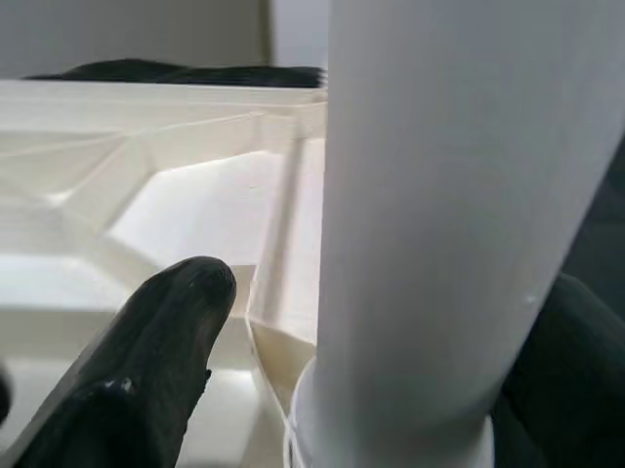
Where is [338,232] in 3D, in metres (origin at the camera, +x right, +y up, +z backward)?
(0.004, 0.000, -0.058)

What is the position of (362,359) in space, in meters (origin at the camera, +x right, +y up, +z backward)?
(0.008, -0.020, -0.061)

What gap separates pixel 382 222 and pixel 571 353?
4.1 cm

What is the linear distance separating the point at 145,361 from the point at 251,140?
0.981 ft

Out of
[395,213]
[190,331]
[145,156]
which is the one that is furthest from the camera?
[145,156]

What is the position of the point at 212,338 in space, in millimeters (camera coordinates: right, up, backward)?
(-20, -22, -80)

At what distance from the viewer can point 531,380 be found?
68 millimetres

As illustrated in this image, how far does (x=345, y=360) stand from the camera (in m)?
0.064

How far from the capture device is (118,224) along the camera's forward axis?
240 mm

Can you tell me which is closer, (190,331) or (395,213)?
(395,213)

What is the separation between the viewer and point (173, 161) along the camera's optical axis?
31.2 centimetres

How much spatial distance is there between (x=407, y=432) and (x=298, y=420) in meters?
0.022

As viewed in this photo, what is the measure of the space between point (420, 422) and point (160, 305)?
47mm

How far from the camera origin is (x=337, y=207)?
5.7 cm

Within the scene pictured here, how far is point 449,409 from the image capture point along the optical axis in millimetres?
61

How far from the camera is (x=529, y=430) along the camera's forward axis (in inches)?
2.66

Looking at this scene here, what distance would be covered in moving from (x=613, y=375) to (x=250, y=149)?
0.313 m

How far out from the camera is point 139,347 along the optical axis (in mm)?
61

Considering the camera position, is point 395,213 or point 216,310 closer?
point 395,213

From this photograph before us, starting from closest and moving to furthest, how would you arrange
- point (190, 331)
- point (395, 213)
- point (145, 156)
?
point (395, 213), point (190, 331), point (145, 156)

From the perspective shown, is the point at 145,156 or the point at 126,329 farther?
the point at 145,156

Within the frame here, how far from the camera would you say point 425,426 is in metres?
0.063
